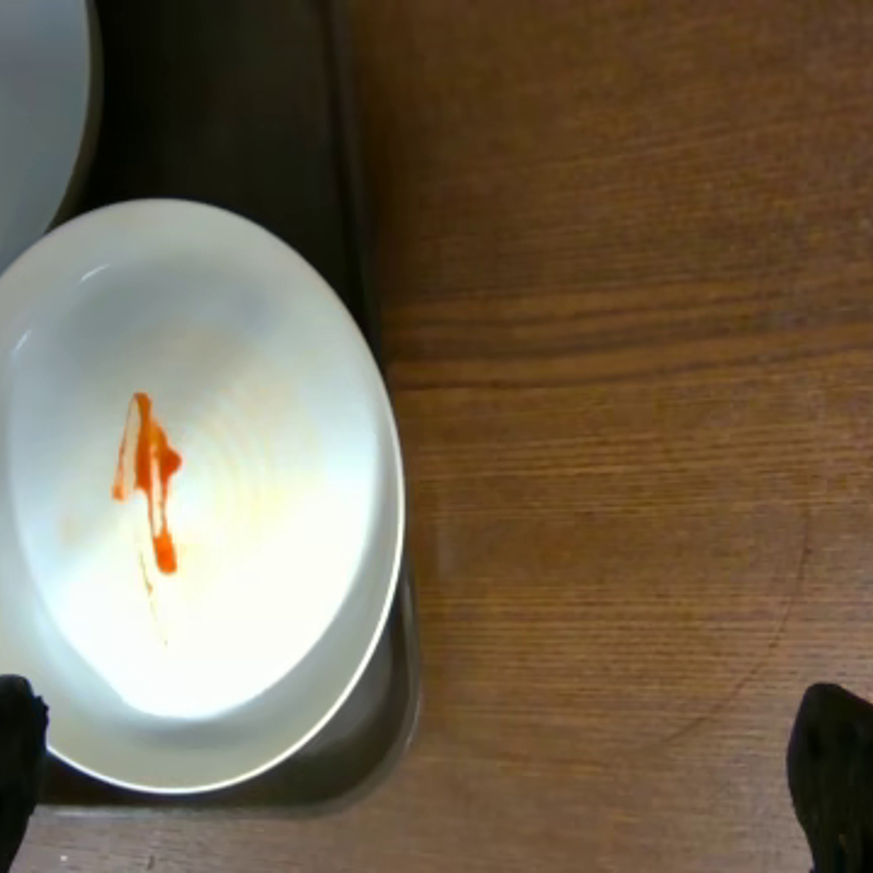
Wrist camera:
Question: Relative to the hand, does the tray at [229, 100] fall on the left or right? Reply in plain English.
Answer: Left, no doubt.

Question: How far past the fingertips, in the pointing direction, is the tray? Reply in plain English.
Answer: 22.5 cm forward.

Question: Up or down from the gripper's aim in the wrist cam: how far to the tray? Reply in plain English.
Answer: A correction of 6.3 cm up.

